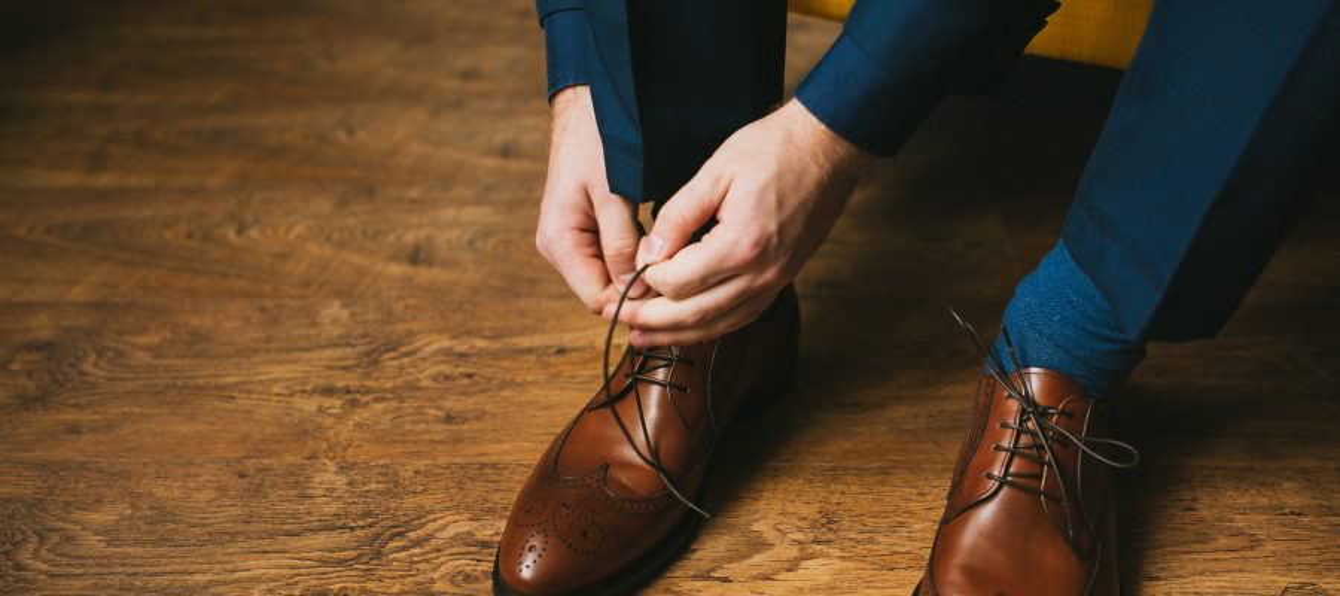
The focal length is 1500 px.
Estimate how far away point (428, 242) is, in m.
1.36
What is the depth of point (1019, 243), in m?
1.33
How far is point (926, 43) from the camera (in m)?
0.87
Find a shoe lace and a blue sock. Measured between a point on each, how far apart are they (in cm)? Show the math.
Shoe lace: at (632, 388), depth ≈ 102.6 cm
Blue sock: at (1068, 328), depth ≈ 94.1 cm
Gap in the image plane ≈ 27.9 cm
Depth gap = 102.6 - 94.1 = 8.5 cm
Straight-line distance = √(gap in the image plane² + depth gap²) = √(27.9² + 8.5²) = 29.2 cm
